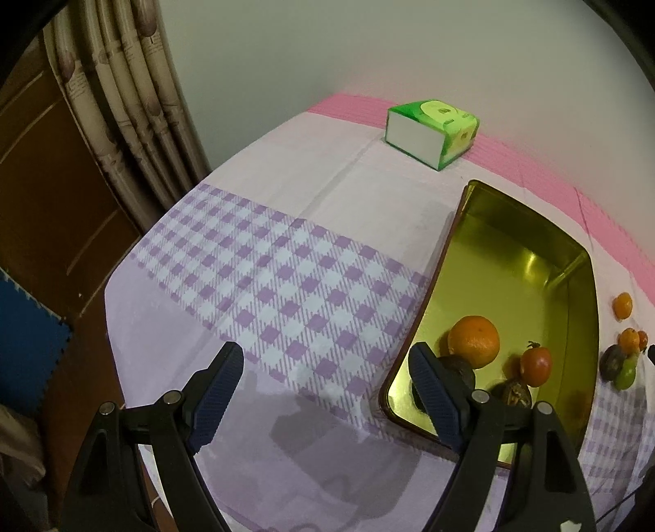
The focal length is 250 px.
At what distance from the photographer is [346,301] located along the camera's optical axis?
0.201m

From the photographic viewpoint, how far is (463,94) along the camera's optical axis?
0.338 meters

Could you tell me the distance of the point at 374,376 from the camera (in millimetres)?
170

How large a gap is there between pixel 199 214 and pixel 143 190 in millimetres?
813

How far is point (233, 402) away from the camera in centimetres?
16.2

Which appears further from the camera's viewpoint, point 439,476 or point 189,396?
point 439,476

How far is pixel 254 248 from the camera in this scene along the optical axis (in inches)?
9.24

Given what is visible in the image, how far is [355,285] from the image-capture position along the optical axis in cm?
20.8

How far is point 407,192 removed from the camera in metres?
0.272

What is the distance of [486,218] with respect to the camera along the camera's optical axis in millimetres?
238

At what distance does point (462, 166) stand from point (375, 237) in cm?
21.4

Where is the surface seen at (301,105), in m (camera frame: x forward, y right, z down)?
(0.551, -0.065, -0.452)

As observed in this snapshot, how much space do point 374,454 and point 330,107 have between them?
535 millimetres

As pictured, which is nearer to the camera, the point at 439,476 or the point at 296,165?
the point at 439,476

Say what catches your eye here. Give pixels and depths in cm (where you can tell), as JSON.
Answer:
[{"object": "purple-checked cloth", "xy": [286, 286], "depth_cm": 21.1}, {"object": "green tissue pack", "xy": [434, 131], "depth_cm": 26.1}, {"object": "red tomato-like fruit", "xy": [535, 366]}, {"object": "gold-lined tin box", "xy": [573, 294]}]

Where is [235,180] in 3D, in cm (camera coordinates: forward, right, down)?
(29.6, -11.8, -12.6)

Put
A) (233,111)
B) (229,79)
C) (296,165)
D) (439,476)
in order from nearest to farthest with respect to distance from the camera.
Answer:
(439,476)
(296,165)
(229,79)
(233,111)

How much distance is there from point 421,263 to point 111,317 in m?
0.326
